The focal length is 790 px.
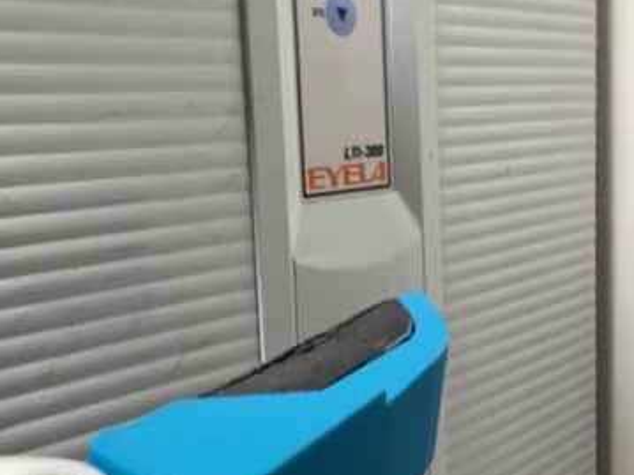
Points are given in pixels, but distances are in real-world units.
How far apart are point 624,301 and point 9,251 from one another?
194mm

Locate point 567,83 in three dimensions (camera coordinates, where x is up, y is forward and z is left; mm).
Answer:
(46, 237, -74)

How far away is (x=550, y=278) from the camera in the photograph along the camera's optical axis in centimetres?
24.0

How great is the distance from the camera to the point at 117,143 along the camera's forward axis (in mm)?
158

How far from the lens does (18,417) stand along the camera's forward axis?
0.500ft

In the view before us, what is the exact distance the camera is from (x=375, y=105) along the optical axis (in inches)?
7.75

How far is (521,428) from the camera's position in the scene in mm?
238

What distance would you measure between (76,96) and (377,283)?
0.087m

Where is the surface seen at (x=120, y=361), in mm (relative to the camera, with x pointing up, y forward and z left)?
(-25, 163, 40)

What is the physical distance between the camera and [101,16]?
0.502 ft

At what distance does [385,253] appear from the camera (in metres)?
0.200

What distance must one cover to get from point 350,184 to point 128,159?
5.9 cm

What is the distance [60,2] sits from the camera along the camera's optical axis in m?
0.148

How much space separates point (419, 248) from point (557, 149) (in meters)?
0.061

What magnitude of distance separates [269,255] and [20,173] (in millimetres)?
58

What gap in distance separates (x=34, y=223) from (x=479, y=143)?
0.122 metres

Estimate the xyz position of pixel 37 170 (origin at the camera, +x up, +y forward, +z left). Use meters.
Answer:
(0.013, 0.149, 0.053)

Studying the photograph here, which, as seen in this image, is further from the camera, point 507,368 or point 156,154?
point 507,368

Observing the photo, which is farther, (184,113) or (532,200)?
(532,200)

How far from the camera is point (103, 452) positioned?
7.4cm

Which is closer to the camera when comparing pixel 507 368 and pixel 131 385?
pixel 131 385
